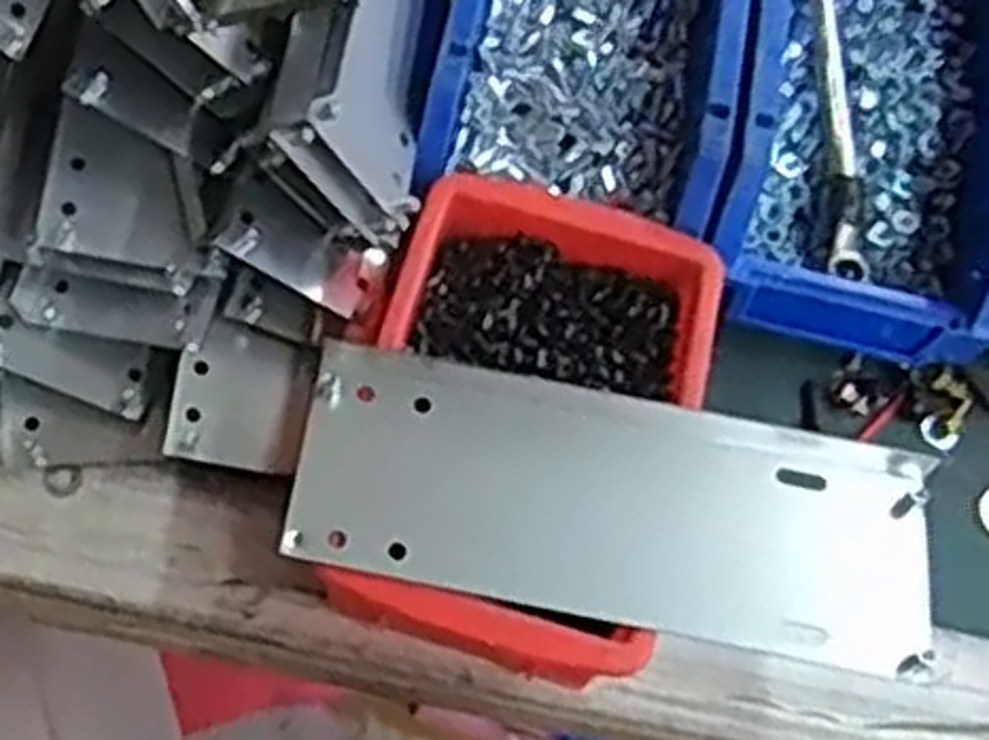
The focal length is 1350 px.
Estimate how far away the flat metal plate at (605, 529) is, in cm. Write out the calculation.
Endpoints: (298, 455), (931, 580)
Actual span ≈ 18.5 cm
Span in the image = √((931 − 298)² + (580 − 455)²) = 645 px
Distance = focal length × actual span ÷ span in the image = 1350 × 18.5 ÷ 645 = 38.7 cm
